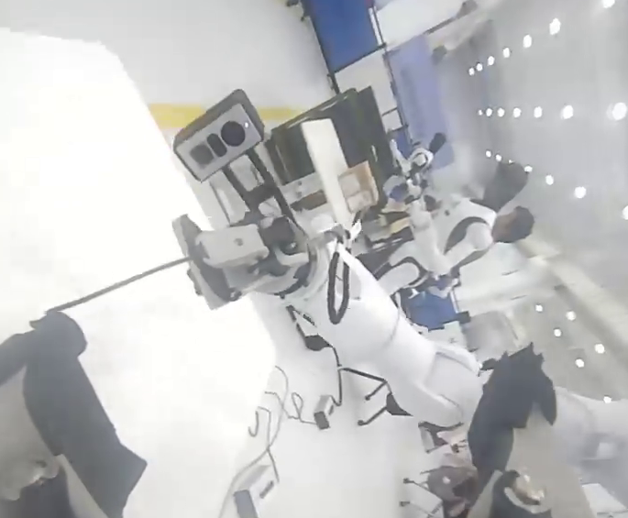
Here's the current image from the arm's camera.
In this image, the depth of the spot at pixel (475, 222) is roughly 2.31 m.
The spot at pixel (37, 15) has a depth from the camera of 1.64 m.
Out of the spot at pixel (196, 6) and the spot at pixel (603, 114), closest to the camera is the spot at pixel (196, 6).
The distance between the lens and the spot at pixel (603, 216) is 6.01 m.
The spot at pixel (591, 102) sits 5.98 m from the camera.
